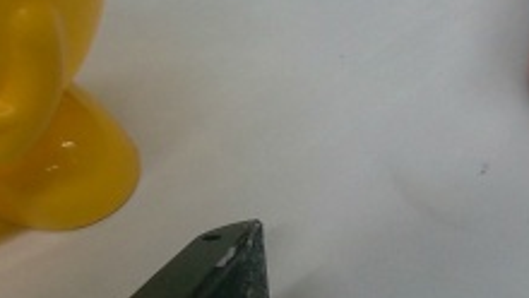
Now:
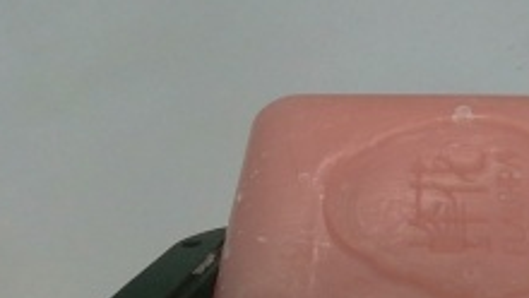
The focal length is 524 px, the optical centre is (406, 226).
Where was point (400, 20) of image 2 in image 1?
out of view
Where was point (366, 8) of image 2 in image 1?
out of view
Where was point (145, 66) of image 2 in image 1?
out of view
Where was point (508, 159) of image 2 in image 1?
out of view
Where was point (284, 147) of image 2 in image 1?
out of view
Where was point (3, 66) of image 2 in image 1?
out of view
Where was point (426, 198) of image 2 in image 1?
out of view
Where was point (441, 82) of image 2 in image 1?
out of view
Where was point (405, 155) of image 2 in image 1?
out of view
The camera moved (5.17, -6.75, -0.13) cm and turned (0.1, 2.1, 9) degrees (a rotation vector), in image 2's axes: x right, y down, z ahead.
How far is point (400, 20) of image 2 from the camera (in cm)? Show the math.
Match in image 1: out of view, so can't triangulate
Depth ≈ 19.2 cm
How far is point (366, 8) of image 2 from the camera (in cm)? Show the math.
Match in image 1: out of view, so can't triangulate
Depth ≈ 19.6 cm
